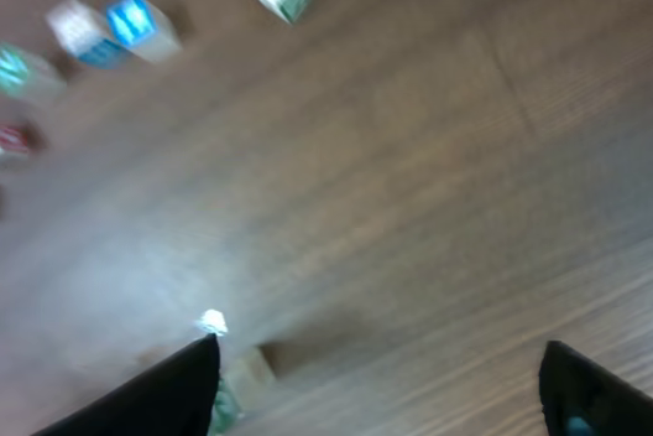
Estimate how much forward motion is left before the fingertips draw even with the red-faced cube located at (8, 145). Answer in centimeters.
Around 25.1 cm to go.
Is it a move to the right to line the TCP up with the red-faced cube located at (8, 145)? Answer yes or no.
no
